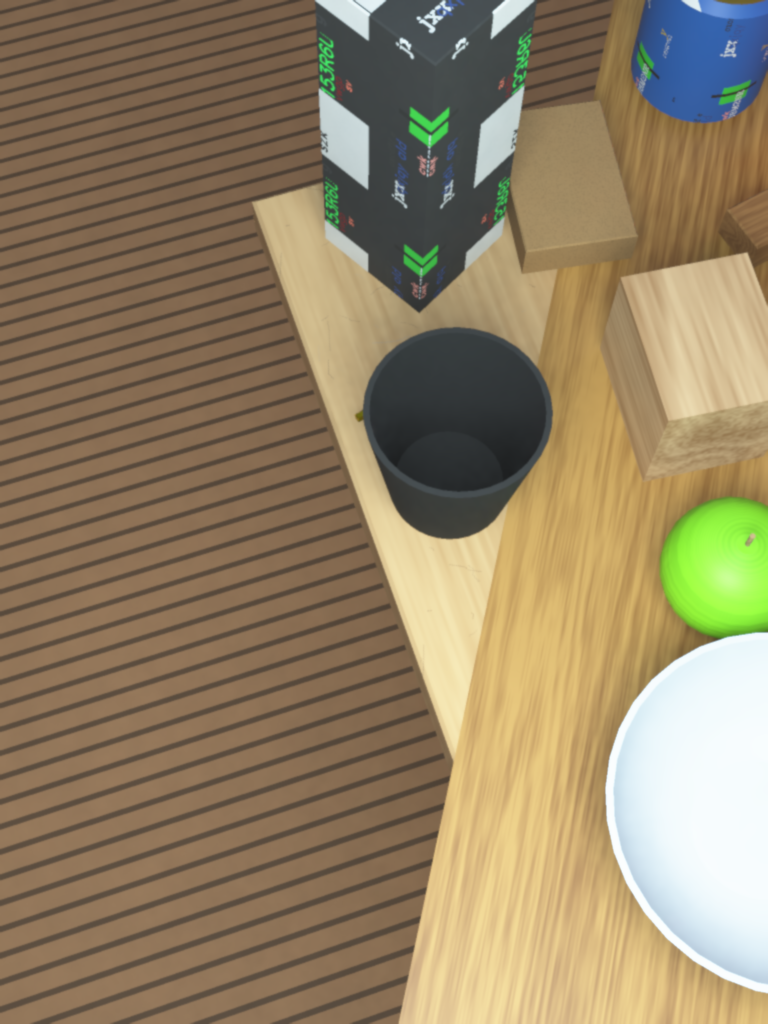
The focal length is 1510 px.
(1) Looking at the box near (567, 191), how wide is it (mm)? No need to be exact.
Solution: 62 millimeters
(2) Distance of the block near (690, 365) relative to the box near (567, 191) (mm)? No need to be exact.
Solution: 145 millimeters
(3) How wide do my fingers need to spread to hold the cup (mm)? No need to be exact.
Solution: 85 millimeters
